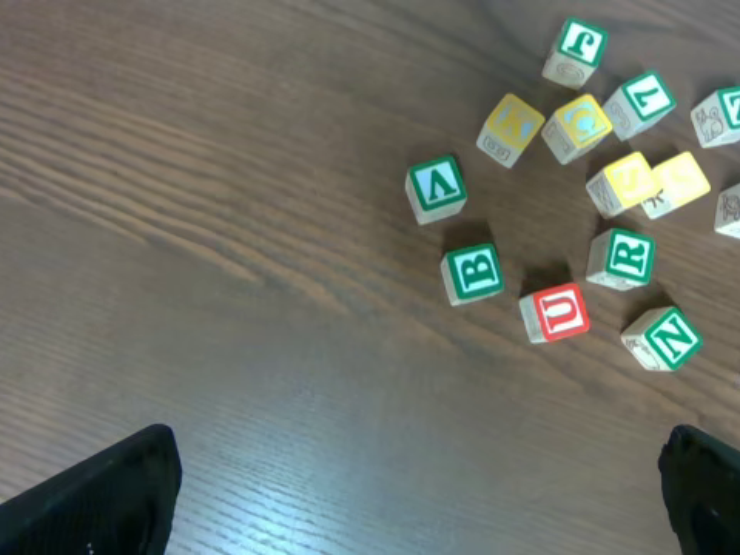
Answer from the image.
For a two-finger grasp, how wide is the wooden block at pixel column 514, row 122? -> 3.0 centimeters
I need the actual distance from the wooden block at pixel column 514, row 122 to the cube at pixel column 662, row 338, not the on-screen one. -> 16.3 centimeters
